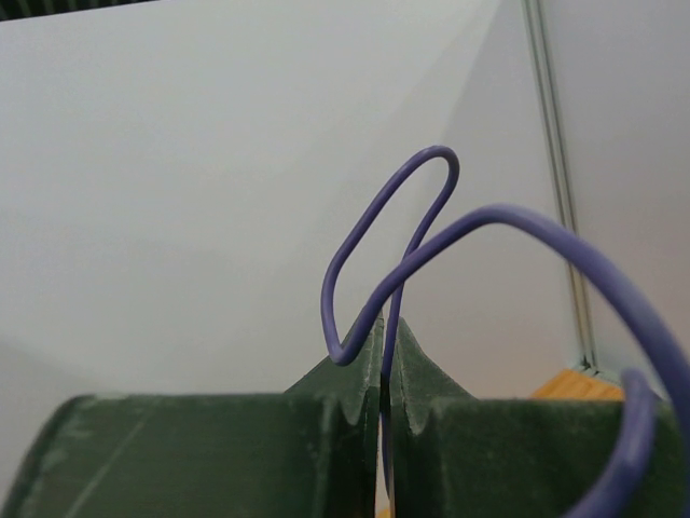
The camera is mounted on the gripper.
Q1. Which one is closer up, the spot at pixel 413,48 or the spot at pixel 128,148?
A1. the spot at pixel 128,148

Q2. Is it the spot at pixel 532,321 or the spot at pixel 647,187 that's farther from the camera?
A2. the spot at pixel 532,321

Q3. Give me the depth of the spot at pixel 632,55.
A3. ~76.7 centimetres

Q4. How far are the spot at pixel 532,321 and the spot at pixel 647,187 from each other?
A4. ~37.0 centimetres

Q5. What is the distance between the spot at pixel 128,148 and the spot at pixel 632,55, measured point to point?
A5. ~81.8 centimetres

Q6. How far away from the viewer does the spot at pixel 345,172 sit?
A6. ~75.7 centimetres

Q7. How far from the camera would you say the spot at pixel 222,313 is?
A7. ~70.4 centimetres

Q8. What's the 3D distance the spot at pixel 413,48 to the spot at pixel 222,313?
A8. ~53.2 centimetres

